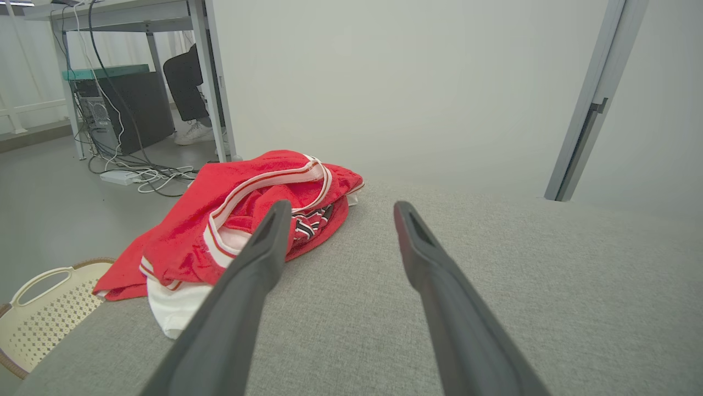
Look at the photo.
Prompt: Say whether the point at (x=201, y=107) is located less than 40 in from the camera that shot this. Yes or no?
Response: No.

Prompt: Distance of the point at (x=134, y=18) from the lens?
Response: About 40.5 in.

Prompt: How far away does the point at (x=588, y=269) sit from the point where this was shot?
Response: About 10.7 in.

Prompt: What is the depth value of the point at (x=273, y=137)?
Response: About 35.3 in.

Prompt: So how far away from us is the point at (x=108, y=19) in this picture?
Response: About 42.4 in.

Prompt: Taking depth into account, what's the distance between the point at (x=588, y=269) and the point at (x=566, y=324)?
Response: About 3.6 in.

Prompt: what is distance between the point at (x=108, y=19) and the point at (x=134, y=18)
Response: About 6.8 in.

